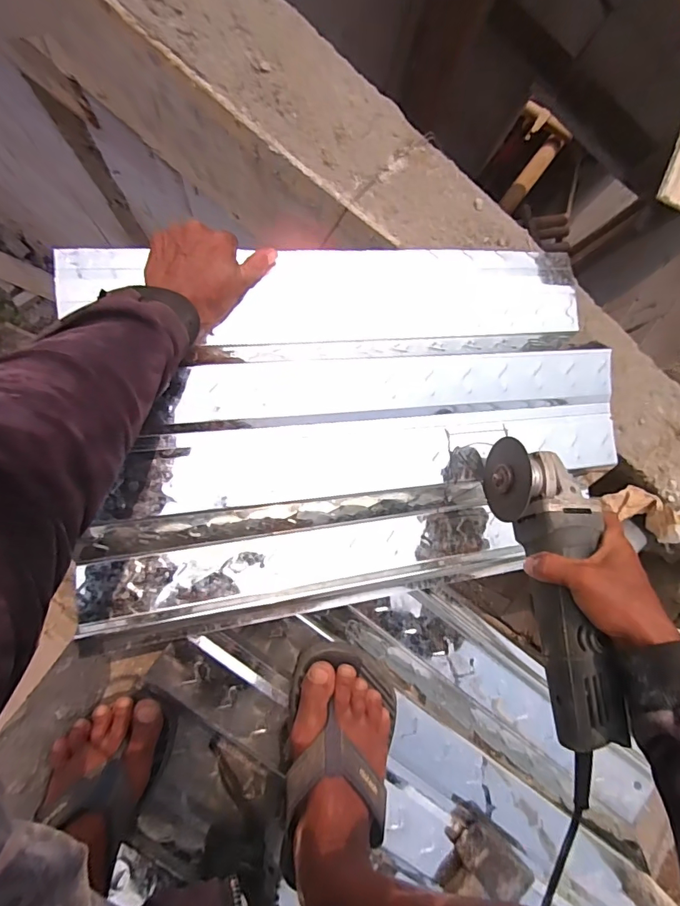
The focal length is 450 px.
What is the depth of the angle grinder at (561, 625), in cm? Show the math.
Edges: (510, 437), (603, 748)
True span ~ 30.7 cm
Apparent span = sqrt((603 - 510)**2 + (748 - 437)**2) = 325 px
Depth = focal length * true span / apparent span = 450 * 30.7 / 325 = 42.5 cm
